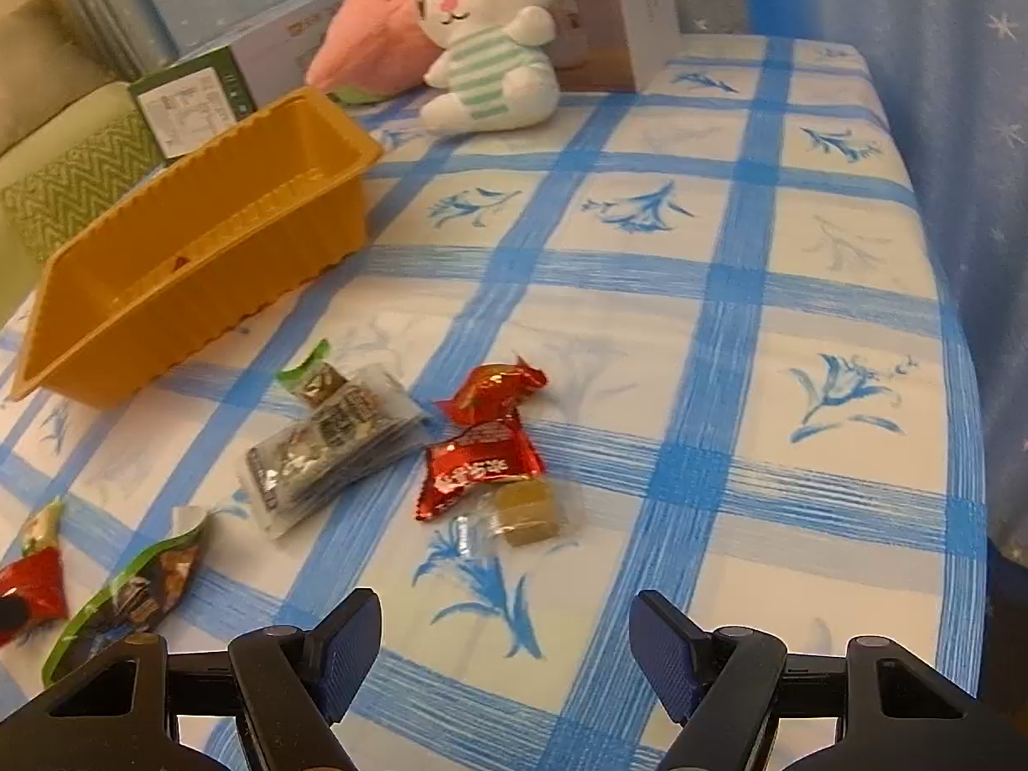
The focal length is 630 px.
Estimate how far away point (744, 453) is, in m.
0.229
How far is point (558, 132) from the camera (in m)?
0.419
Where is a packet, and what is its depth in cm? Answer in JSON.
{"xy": [369, 422], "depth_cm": 26.0}
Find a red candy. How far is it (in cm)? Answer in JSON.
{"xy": [490, 392], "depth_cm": 25.8}
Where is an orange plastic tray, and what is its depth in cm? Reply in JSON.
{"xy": [262, 237], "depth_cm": 32.3}
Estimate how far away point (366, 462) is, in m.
0.261
